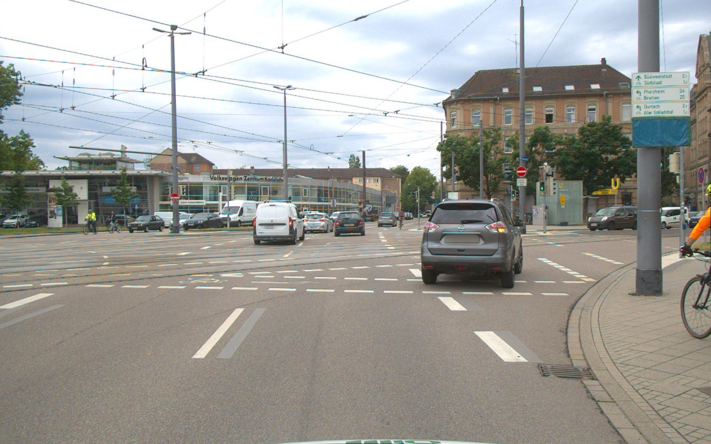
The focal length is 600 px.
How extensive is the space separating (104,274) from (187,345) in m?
7.51

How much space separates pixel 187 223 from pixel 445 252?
42206mm

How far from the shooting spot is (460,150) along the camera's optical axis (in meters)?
68.9

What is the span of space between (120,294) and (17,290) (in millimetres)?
1989

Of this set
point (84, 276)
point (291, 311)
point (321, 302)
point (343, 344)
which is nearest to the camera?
point (343, 344)

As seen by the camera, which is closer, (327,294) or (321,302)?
(321,302)

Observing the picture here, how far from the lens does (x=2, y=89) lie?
209 feet

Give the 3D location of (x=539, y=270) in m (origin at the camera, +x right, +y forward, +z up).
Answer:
(4.49, 15.04, -1.25)

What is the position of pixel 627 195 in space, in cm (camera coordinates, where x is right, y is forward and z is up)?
(3379, 7578, 278)

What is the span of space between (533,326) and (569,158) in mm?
64332

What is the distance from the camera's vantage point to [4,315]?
8.14 m

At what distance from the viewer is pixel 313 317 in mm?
8303

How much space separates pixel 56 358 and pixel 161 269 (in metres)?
8.61

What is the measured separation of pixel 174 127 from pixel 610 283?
1412 inches

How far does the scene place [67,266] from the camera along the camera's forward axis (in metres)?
15.5

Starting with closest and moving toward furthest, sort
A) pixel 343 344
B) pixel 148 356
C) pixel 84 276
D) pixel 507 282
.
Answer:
pixel 148 356 < pixel 343 344 < pixel 507 282 < pixel 84 276

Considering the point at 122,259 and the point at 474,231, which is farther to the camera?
the point at 122,259

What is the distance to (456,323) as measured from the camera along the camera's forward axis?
26.5 feet

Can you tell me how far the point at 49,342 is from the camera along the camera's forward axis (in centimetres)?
670

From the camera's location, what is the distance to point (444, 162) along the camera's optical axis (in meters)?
69.3

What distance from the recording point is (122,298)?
9763mm

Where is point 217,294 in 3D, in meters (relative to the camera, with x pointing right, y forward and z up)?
(-2.46, 10.21, -1.24)

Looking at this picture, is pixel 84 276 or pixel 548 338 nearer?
pixel 548 338
